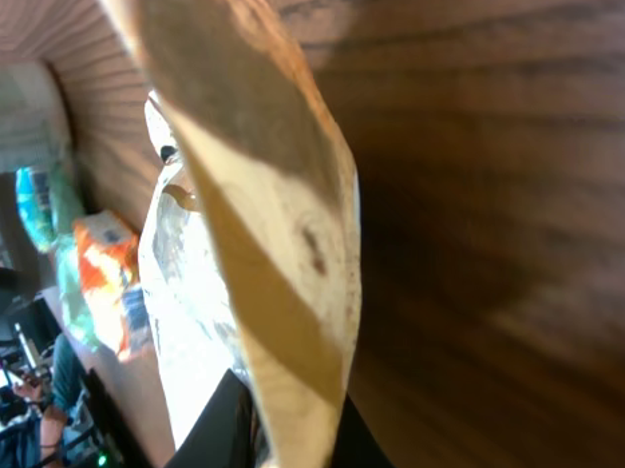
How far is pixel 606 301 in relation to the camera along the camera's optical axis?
0.218 ft

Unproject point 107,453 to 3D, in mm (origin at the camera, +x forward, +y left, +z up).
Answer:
(456, 222, -239)

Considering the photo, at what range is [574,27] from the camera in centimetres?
5.9

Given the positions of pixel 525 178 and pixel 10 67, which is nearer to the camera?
pixel 525 178

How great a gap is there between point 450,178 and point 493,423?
0.167 feet

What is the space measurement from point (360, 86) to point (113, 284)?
0.610ft

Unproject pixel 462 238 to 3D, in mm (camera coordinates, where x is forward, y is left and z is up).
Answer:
(82, -28, -1)

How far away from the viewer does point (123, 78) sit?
0.180 metres

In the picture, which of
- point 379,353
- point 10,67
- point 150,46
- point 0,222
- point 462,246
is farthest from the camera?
point 0,222

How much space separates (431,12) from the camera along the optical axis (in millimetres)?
72

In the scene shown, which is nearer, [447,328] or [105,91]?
[447,328]

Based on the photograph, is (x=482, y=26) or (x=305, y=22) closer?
(x=482, y=26)

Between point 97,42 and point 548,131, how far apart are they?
0.639 ft

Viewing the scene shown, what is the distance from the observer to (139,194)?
0.208 m

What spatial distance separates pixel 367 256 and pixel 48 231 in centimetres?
29.8

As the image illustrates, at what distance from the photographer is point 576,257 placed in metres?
0.068

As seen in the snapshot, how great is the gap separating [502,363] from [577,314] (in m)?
0.019

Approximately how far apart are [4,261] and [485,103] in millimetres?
622

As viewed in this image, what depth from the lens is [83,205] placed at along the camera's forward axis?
11.94 inches

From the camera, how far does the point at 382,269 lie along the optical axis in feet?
0.328

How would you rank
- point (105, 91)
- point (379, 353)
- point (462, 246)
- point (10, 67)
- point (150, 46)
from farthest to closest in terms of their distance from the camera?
point (10, 67) → point (105, 91) → point (379, 353) → point (462, 246) → point (150, 46)

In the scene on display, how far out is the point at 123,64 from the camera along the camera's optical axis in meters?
0.175

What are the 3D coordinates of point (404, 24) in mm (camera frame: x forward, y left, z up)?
(76, -16, 37)
